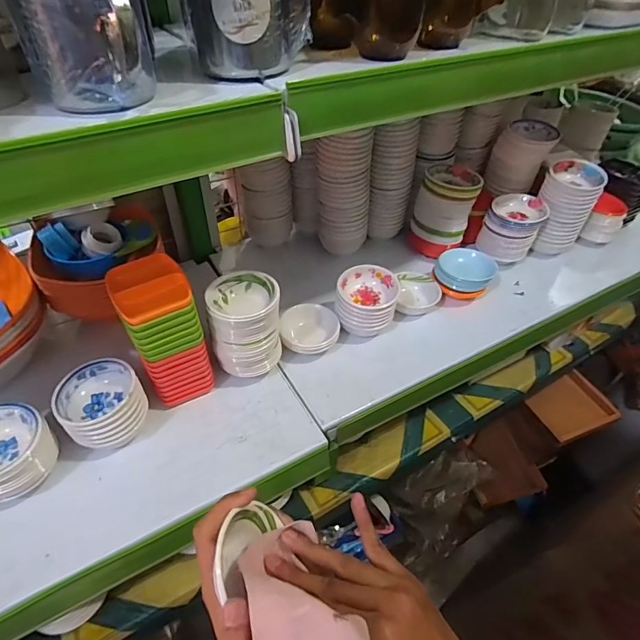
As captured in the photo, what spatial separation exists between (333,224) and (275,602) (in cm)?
59.7

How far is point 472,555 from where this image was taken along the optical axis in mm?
1326

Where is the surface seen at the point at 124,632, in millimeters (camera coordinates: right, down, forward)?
(-227, 365, 473)

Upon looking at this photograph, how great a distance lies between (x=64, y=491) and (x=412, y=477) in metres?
0.646

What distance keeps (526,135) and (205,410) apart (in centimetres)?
71.0

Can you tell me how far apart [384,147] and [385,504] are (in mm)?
684

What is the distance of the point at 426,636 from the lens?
268mm

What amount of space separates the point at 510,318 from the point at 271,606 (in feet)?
1.867

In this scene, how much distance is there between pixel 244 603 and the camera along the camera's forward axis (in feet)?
0.790

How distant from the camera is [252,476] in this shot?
475 mm

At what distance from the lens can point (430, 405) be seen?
706 mm

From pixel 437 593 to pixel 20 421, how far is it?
1.278m

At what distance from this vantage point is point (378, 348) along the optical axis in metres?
0.623

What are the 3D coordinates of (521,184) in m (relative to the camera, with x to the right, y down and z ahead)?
(0.369, -0.248, 0.780)

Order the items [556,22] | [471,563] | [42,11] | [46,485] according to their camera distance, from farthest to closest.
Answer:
[471,563]
[556,22]
[46,485]
[42,11]

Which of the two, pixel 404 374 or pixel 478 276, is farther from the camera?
pixel 478 276

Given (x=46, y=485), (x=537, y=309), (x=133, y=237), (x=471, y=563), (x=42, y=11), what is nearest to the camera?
(x=42, y=11)

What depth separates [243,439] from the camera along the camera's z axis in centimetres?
50.5

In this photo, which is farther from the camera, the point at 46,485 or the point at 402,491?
the point at 402,491

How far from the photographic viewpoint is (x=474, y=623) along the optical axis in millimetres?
959

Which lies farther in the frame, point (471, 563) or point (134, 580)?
point (471, 563)

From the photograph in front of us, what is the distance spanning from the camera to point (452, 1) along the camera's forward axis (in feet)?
1.538

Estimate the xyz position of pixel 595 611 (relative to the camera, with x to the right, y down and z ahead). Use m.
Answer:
(0.473, 0.501, 0.715)
